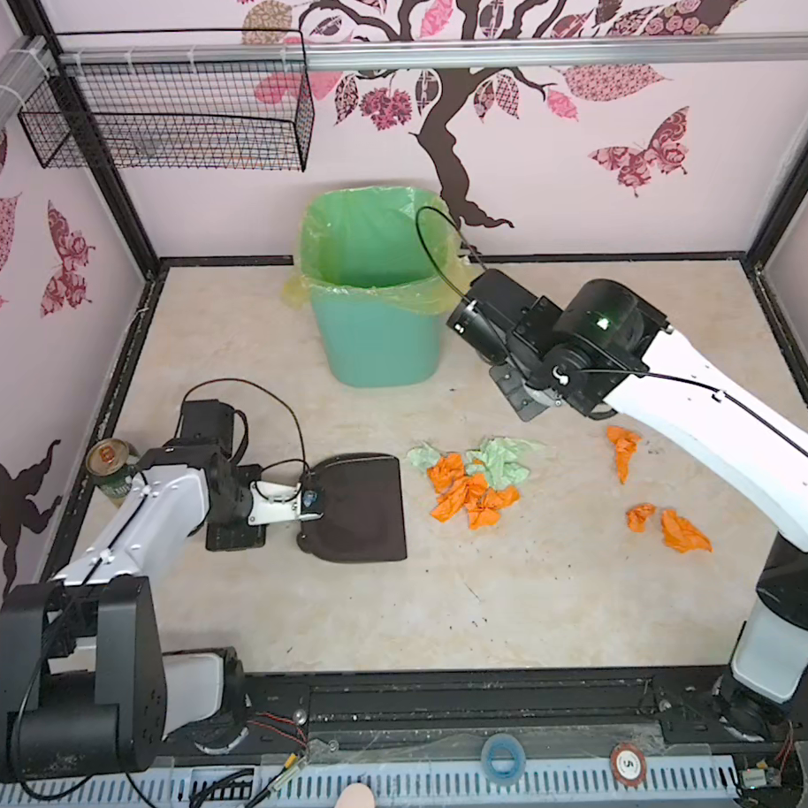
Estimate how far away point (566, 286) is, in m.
1.196
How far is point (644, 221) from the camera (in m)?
1.227
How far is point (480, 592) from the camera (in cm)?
85.1
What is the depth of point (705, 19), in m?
0.932
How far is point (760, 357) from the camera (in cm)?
109.9
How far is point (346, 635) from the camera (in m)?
0.821
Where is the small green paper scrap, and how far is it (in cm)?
(427, 453), 95.6 cm
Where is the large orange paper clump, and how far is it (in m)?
(464, 492), 0.921 m
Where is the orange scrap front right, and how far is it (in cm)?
(678, 531), 87.9 cm
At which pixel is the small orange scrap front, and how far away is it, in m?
(636, 518), 0.897 m
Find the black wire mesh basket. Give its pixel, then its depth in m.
(247, 112), 0.809 m
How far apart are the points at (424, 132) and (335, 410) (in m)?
0.484
